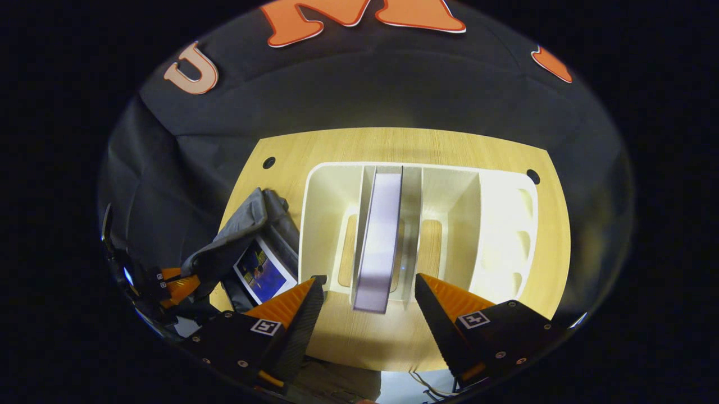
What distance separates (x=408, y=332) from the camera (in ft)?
0.929

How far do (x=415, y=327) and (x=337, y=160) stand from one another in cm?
51.7

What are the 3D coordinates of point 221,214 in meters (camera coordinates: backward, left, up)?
(-0.778, 0.769, -0.050)

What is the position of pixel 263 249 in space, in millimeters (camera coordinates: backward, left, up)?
(-378, 232, -118)

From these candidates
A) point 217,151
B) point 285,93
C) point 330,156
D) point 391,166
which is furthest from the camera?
point 217,151

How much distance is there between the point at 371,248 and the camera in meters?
0.153

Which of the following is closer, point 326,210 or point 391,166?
point 391,166

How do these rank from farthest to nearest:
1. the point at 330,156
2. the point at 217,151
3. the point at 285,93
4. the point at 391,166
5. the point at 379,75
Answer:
the point at 217,151
the point at 330,156
the point at 285,93
the point at 379,75
the point at 391,166

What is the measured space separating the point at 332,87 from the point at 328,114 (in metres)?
0.128

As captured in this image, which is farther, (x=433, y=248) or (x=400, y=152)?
(x=400, y=152)

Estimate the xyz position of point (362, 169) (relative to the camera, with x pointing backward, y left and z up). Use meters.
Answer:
(-0.249, -0.003, 0.059)

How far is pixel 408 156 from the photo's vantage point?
446 millimetres

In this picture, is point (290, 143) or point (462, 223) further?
point (290, 143)

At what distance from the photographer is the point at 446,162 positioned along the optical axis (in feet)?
1.359

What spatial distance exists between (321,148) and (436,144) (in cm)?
34.5

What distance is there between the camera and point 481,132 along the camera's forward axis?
39.4 cm

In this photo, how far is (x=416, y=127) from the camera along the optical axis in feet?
1.527

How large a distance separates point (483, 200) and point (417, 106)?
32.4cm

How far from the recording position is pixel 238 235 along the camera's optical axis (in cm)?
26.2

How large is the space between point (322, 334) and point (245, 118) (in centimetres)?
77.3

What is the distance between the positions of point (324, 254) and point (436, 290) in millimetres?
267

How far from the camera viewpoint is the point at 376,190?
17.5cm

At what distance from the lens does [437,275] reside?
1.026 feet
